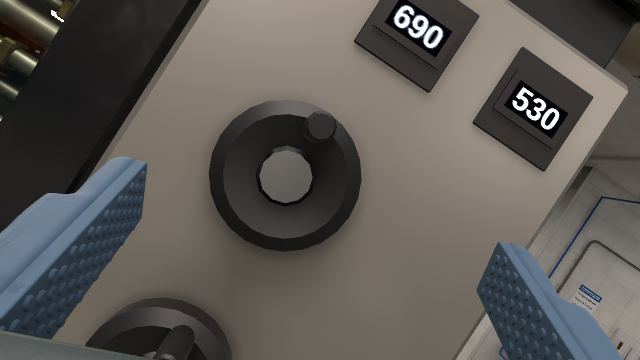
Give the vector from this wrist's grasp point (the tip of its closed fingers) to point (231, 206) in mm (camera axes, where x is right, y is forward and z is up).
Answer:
(-51, 124, 0)

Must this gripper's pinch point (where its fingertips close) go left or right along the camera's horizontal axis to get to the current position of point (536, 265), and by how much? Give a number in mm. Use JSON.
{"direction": "right", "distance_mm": 64}

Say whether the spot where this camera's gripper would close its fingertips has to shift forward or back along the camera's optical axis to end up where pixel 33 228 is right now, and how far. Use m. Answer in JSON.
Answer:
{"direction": "back", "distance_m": 0.052}

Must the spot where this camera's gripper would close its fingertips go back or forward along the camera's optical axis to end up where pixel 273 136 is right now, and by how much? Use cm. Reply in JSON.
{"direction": "forward", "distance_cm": 12.7}

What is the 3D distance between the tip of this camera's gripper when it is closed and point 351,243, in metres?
0.170

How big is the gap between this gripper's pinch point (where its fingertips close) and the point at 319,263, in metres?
0.171

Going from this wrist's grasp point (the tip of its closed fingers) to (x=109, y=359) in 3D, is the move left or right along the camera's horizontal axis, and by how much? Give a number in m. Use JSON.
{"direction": "left", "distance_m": 0.027}

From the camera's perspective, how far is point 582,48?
35.7 centimetres

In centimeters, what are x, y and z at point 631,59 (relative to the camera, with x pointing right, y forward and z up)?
(143.8, 221.8, 55.6)

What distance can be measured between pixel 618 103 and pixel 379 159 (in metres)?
0.168

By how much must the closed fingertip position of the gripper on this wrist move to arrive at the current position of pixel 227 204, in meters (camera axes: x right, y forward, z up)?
(-0.054, 0.125, 0.002)

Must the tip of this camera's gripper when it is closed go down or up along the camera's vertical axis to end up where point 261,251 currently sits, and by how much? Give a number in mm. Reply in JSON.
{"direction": "down", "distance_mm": 31}

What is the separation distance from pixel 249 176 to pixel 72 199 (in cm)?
16.9

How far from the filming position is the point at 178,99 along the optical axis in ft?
1.000

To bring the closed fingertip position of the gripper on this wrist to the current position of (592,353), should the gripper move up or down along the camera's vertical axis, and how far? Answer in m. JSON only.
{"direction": "down", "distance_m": 0.023}

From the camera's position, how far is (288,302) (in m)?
0.319

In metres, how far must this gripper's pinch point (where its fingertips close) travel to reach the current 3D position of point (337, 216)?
0.131

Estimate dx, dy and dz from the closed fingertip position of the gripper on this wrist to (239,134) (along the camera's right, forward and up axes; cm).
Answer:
(-4.6, 12.2, 4.2)

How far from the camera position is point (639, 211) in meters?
5.422

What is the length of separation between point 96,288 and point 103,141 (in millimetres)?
95
